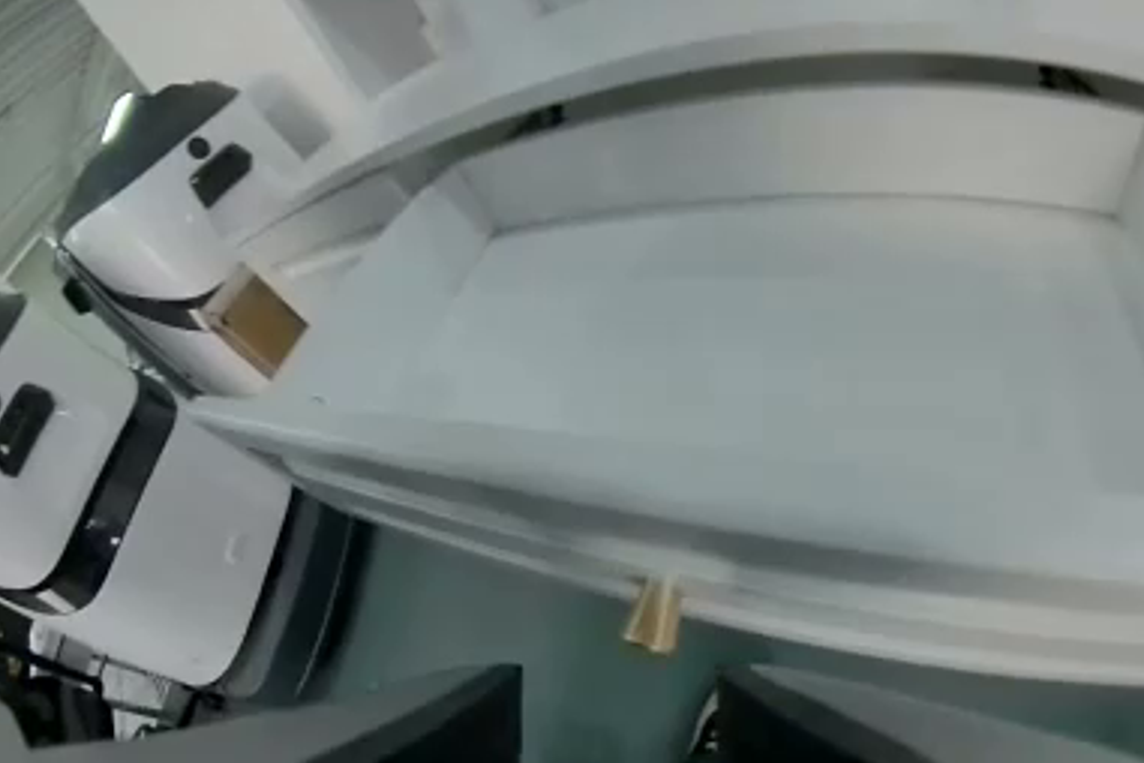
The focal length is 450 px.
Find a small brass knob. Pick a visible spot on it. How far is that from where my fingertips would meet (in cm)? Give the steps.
Where the fingertips would meet: pixel (588, 663), depth ≈ 10.7 cm
Small brass knob: pixel (653, 611), depth ≈ 15.2 cm
Ahead = object depth − fingertip depth = 15.2 − 10.7 = 4.5 cm
Right of the fingertips ≈ 2.0 cm
Down from the fingertips ≈ 0.3 cm
Total distance = √(ahead² + right² + down²) = √(4.5² + 2.0² + 0.3²) = 4.9 cm
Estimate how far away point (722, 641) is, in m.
0.735
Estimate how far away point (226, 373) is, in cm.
86.0
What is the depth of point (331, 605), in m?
1.044
